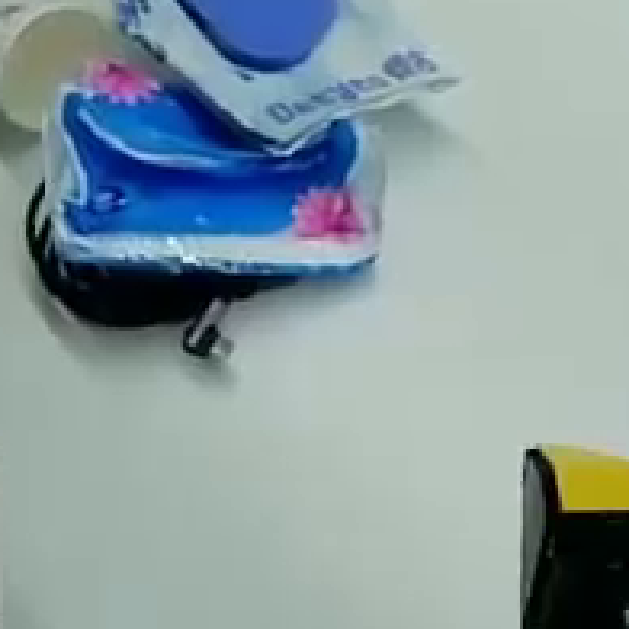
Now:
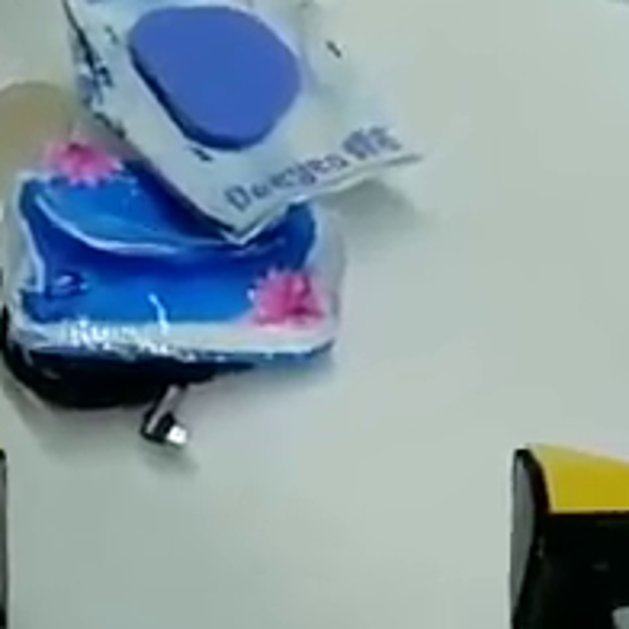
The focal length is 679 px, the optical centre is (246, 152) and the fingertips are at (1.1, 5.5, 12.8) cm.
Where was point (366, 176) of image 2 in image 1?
[404, 97]
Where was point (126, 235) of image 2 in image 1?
[169, 149]
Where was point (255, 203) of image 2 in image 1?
[297, 118]
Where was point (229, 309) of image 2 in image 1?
[271, 223]
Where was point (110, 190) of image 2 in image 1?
[150, 109]
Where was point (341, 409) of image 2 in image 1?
[381, 326]
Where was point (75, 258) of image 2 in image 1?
[117, 171]
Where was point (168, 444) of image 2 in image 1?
[210, 357]
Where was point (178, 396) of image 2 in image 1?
[220, 310]
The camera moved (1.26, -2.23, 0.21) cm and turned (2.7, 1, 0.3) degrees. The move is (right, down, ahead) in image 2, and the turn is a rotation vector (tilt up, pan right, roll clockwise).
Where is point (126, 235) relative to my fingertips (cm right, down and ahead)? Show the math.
Match in image 1: (169, 149)
Lens distortion: small
With the camera's turn undone = (169, 149) rotated by (-2.7, -1, -0.3) degrees = (157, 181)
Disparity in y = 181 - 235 = -54 px
Pixels from centre = 181 - 152 = 29 px
Depth = (focal length * move down - pixels from centre * move ahead) / disparity = (679 * (-2.23) - 29 * 0.21) / (-54) = (-1514.17 - 6.09) / (-54) = -1520.26 / (-54) = 28.2 cm
Right of the camera = (x - centre x) * depth / focal length = (126 - 246) * 28.2 / 679 = -5.0 cm
Down from the camera = (y - centre y) * depth / focal length = (235 - 152) * 28.2 / 679 = 3.4 cm
From the fingertips = (right, down, depth) - fingertips = (-5.0, 3.4, 28.2) - (1.1, 5.5, 12.8) = (-6.1, -2.1, 15.4) cm
Between the fingers? no
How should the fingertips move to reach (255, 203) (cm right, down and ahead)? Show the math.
Match in image 1: (297, 118)
Lens distortion: small
With the camera's turn undone = (297, 118) rotated by (-2.7, -1, -0.3) degrees = (285, 150)
Disparity in y = 150 - 203 = -53 px
Pixels from centre = 150 - 152 = -2 px
Depth = (focal length * move down - pixels from centre * move ahead) / disparity = (679 * (-2.23) - (-2) * 0.21) / (-53) = (-1514.17 - (-0.42)) / (-53) = -1513.75 / (-53) = 28.6 cm
Right of the camera = (x - centre x) * depth / focal length = (255 - 246) * 28.6 / 679 = 0.4 cm
Down from the camera = (y - centre y) * depth / focal length = (203 - 152) * 28.6 / 679 = 2.1 cm
From the fingertips = (right, down, depth) - fingertips = (0.4, 2.1, 28.6) - (1.1, 5.5, 12.8) = (-0.7, -3.4, 15.8) cm
Between the fingers? no
